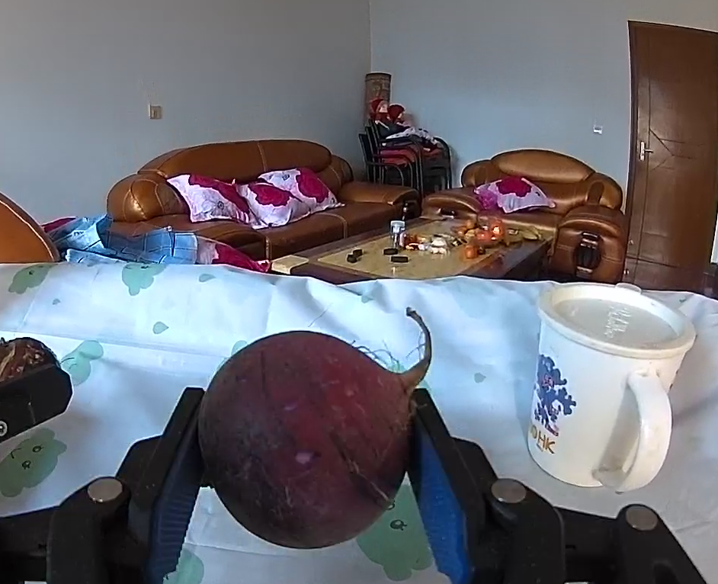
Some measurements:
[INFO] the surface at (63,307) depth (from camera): 36.7 centimeters
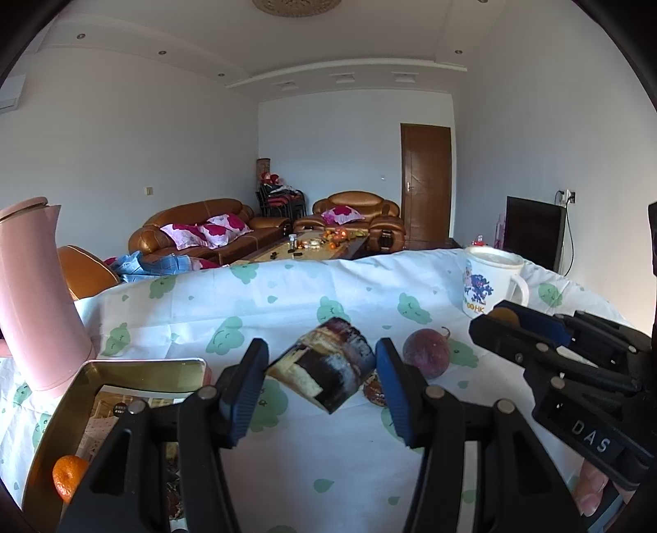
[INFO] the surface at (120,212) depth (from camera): 187.6 centimeters
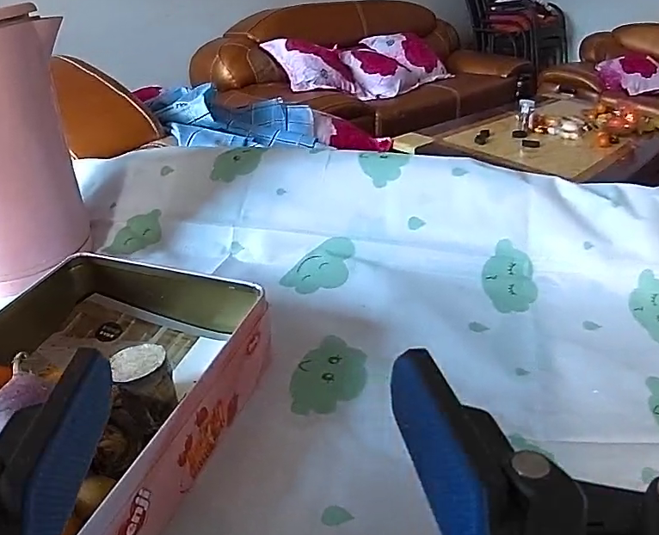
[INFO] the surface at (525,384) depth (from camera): 29.3 centimeters
